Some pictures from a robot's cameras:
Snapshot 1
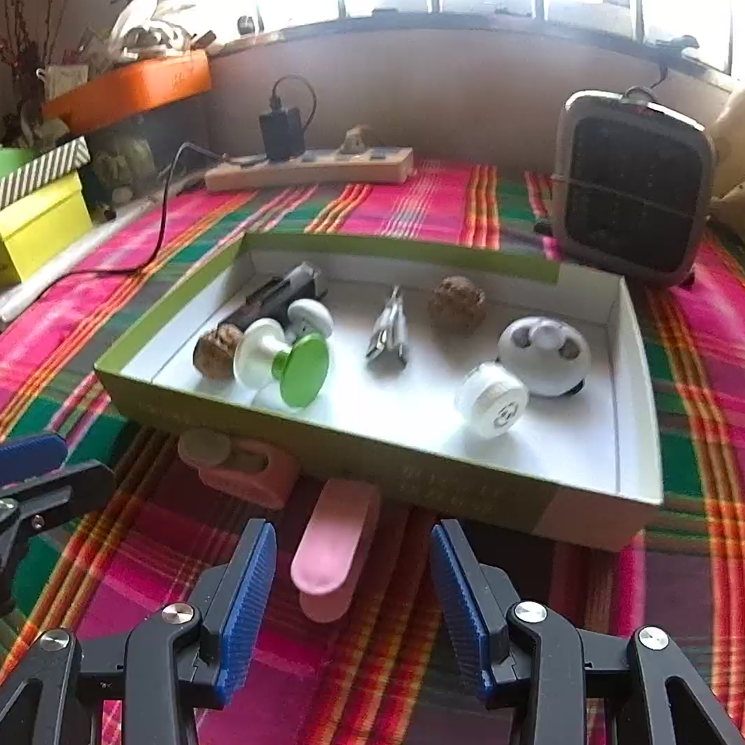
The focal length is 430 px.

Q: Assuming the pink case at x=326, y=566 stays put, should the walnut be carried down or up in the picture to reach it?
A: down
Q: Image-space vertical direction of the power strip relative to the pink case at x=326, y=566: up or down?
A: up
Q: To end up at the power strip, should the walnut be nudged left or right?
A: right
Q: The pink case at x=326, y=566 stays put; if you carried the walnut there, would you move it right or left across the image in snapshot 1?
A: right
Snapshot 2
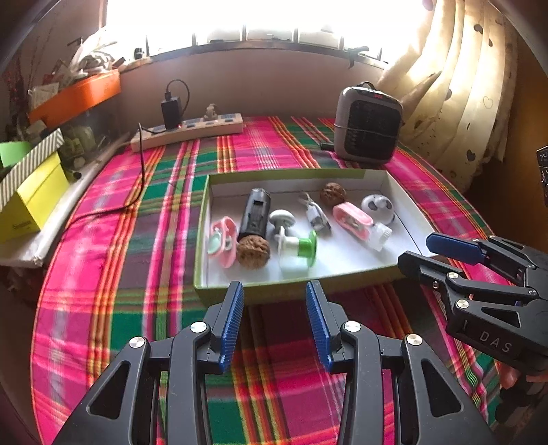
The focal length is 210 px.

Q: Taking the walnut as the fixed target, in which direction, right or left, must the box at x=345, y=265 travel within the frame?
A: left
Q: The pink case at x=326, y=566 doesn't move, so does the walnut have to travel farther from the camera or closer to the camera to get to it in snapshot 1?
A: closer
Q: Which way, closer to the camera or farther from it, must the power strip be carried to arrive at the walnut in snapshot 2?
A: closer
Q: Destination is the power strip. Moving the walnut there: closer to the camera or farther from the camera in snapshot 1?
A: farther
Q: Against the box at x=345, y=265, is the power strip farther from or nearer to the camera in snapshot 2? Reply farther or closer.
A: farther
